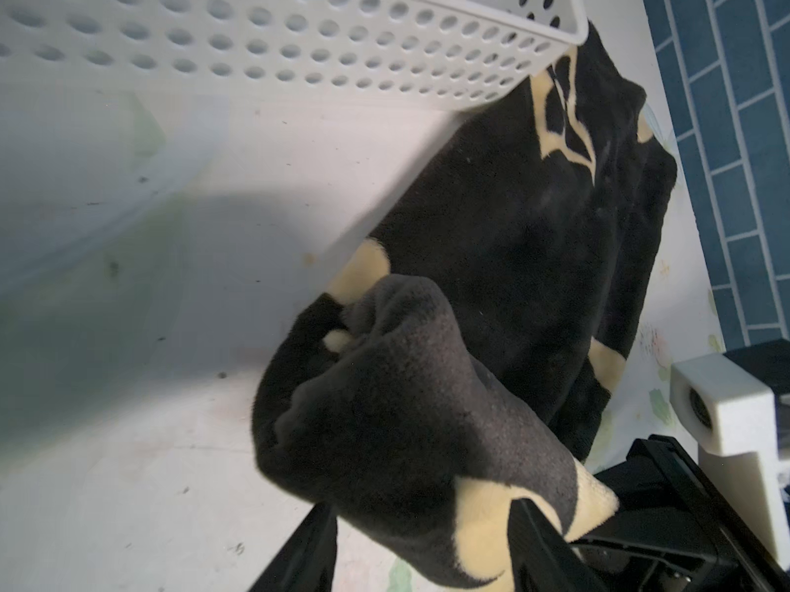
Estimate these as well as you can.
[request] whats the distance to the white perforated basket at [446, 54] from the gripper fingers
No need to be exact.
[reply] 0.19m
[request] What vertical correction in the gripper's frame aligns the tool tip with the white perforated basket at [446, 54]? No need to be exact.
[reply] up 0.12m
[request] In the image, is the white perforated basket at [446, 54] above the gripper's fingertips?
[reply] yes
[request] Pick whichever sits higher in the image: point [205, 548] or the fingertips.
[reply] the fingertips
